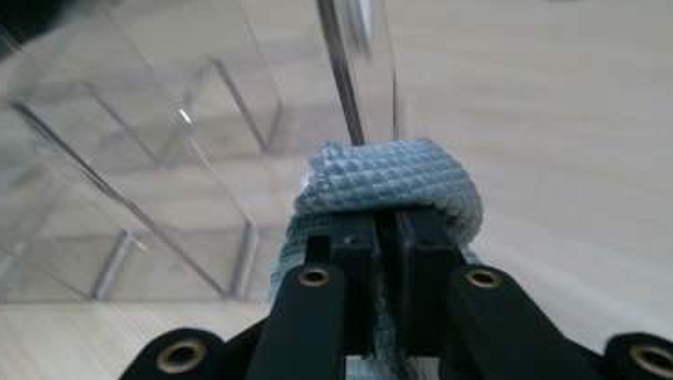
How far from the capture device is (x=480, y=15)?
0.308 meters

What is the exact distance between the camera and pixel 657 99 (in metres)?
0.213

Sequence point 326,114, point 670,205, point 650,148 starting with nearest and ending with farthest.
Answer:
point 670,205
point 650,148
point 326,114

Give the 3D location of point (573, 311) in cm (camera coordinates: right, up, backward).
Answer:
(9.2, -4.7, -15.4)

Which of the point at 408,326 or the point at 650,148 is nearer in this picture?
the point at 408,326

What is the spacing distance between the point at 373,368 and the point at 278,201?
0.151m

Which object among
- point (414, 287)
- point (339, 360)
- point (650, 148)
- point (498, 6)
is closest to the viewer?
point (339, 360)

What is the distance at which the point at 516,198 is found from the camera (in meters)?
0.193

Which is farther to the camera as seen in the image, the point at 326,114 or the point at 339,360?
the point at 326,114

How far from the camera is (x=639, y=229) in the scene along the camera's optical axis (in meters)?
0.169

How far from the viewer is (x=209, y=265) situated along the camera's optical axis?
207 millimetres

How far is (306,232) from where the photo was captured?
0.097m

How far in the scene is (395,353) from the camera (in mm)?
84

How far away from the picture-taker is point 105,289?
8.36 inches

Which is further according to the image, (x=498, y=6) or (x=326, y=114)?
(x=498, y=6)

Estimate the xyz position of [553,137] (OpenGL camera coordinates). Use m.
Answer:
(0.116, 0.028, -0.212)

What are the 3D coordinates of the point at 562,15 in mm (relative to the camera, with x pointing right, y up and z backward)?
(163, 126, -284)

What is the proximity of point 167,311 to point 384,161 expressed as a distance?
0.152m

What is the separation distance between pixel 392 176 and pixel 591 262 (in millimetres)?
122

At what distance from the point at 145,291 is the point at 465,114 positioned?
0.205 meters

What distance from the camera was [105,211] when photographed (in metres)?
0.254

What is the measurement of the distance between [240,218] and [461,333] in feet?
0.584

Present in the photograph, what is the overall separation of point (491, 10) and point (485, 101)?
114 millimetres
